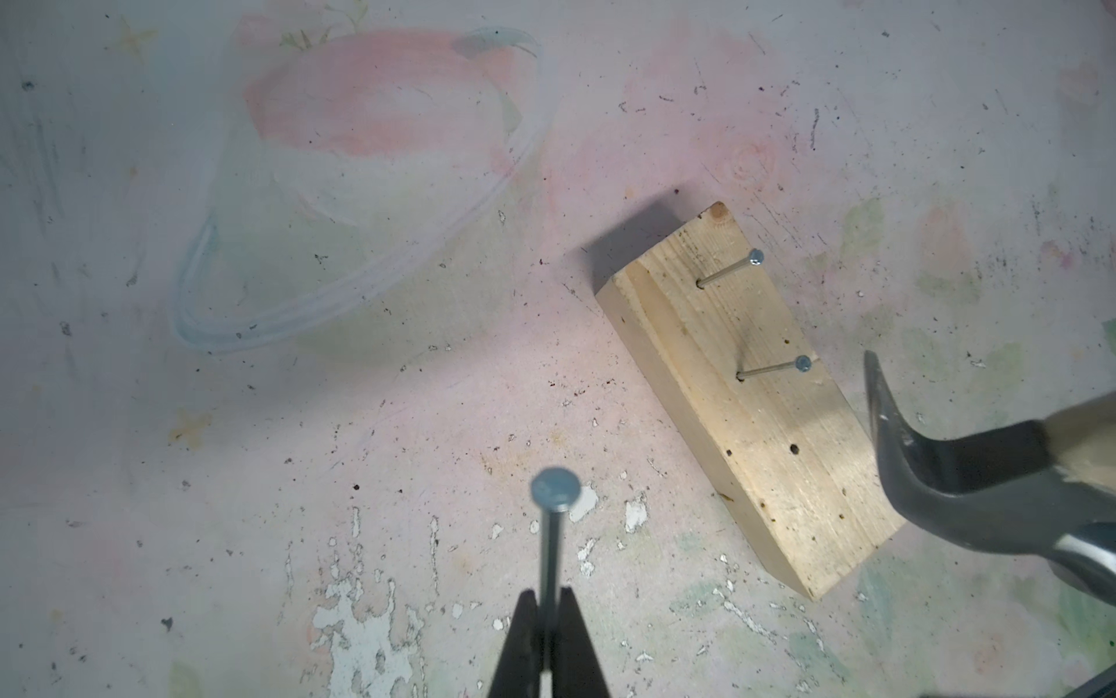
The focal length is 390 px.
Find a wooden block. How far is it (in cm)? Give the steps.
Location: (776, 440)
Edge pixels: (657, 244), (857, 564)
Apparent span = √((857 - 657)² + (564 - 244)²) = 377 px
Physical span ≈ 19.9 cm
Depth = focal length · physical span / apparent span = 390 · 19.9 / 377 = 20.6 cm
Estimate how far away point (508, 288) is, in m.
0.245
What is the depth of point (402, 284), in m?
0.238
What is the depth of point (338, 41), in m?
0.243
